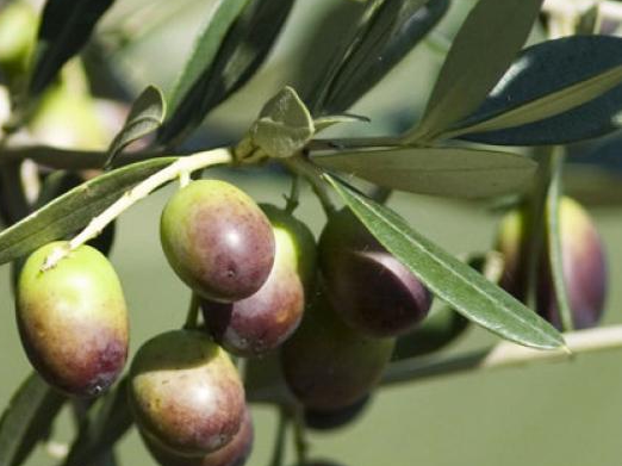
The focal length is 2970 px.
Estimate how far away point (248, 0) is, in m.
0.46
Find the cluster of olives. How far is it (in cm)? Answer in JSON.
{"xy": [241, 320], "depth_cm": 42.5}
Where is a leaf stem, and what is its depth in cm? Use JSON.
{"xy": [142, 193], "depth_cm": 41.8}
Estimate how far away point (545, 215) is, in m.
0.50
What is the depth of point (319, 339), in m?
0.45
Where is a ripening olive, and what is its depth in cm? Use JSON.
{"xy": [73, 320], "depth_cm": 41.2}
